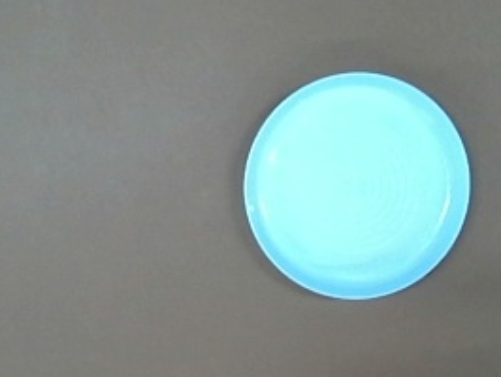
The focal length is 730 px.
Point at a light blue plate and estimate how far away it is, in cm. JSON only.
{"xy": [356, 168], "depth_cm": 61.1}
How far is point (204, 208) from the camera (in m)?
0.63
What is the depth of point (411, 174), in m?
0.61
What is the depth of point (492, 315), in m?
0.63
